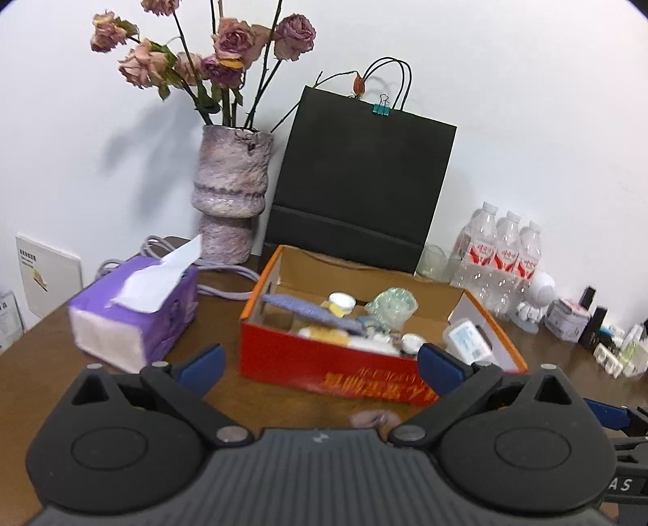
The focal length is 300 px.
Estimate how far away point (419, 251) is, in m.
0.468
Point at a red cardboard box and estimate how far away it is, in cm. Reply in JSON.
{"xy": [275, 355], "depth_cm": 27.6}
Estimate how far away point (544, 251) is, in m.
0.568
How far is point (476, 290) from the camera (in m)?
0.572
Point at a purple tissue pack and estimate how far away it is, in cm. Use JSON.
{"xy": [126, 338], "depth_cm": 22.7}
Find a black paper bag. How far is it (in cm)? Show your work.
Pixel: (359, 187)
Edges: (280, 170), (434, 210)
Apparent size = √((434 - 280)² + (210 - 170)²) = 159 px
Real size ≈ 24.7 cm
Distance = focal length × real size / apparent size = 300 × 24.7 / 159 = 46.6 cm
